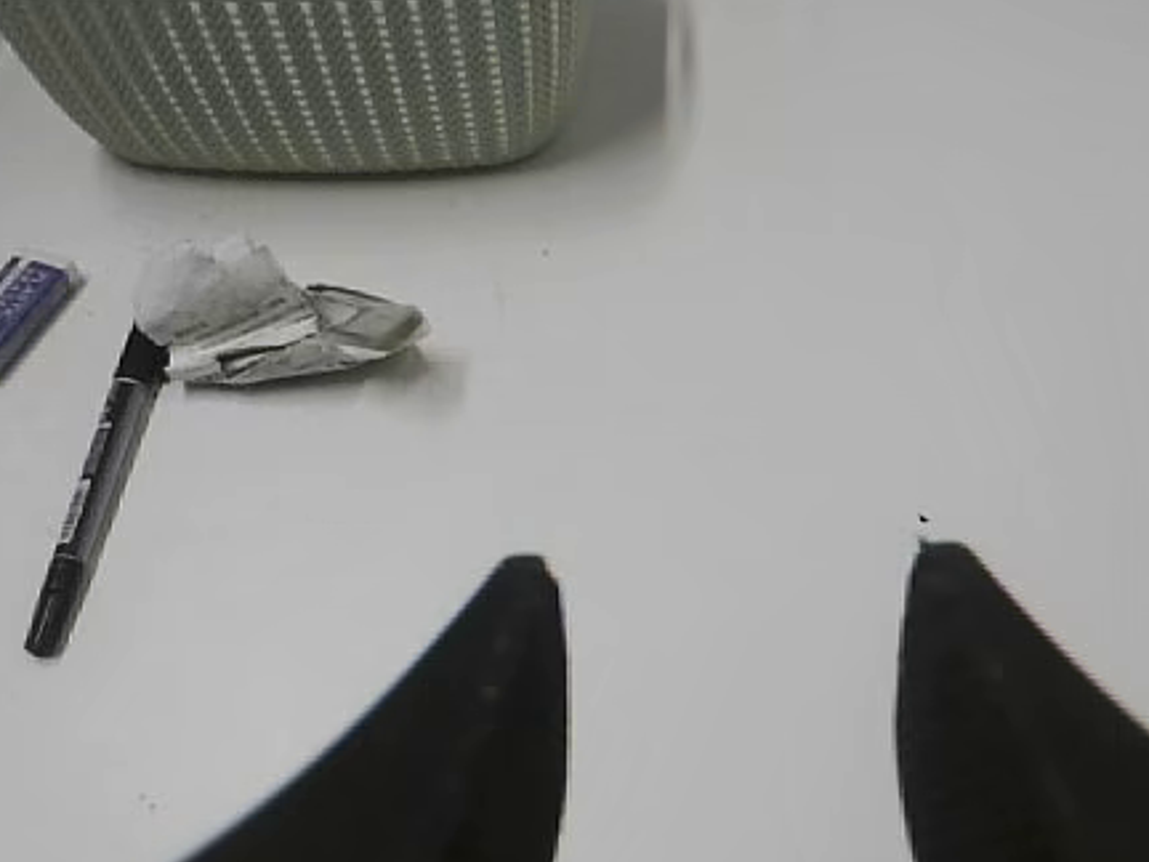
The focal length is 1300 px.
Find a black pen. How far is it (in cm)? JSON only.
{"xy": [142, 365], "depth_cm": 40.7}
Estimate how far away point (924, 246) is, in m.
0.451
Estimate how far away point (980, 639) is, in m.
0.099
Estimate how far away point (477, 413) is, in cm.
40.5
